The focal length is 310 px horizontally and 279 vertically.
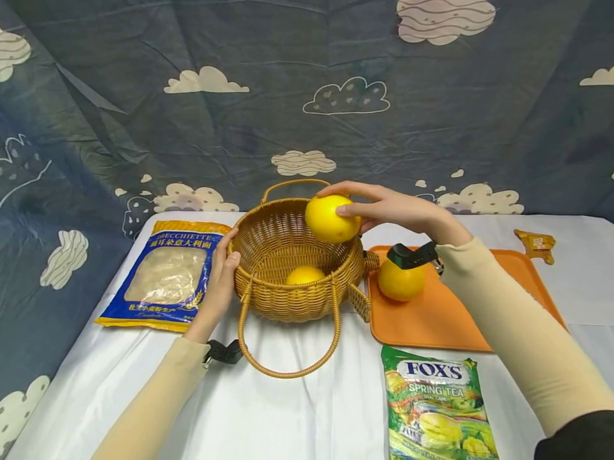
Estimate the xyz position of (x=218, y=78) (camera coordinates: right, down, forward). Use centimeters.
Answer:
(-13.5, -25.9, 47.2)

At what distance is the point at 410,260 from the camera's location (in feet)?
1.234

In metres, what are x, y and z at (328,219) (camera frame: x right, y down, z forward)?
(0.027, -0.016, 0.405)

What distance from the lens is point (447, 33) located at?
0.412 m

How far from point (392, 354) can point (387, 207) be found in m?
0.262

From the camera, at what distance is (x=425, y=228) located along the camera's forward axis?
1.197ft

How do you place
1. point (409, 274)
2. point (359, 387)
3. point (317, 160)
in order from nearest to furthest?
1. point (359, 387)
2. point (409, 274)
3. point (317, 160)

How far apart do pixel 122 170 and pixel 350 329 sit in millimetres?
546

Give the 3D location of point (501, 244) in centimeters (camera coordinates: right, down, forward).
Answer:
(37.8, 3.1, 60.9)

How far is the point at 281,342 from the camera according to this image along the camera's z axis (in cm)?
50.1

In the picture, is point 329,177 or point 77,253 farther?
point 329,177

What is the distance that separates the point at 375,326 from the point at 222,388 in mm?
257

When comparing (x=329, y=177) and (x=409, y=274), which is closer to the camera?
(x=409, y=274)

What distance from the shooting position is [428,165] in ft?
1.933

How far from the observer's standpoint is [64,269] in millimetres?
451

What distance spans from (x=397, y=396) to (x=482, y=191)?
46.3 centimetres

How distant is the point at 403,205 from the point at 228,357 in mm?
326

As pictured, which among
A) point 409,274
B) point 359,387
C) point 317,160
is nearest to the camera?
point 359,387

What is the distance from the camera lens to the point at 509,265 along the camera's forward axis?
56.6cm

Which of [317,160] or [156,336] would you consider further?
[317,160]

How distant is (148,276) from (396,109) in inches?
21.00

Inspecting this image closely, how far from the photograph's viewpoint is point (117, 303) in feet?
1.718

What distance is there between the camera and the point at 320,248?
620mm
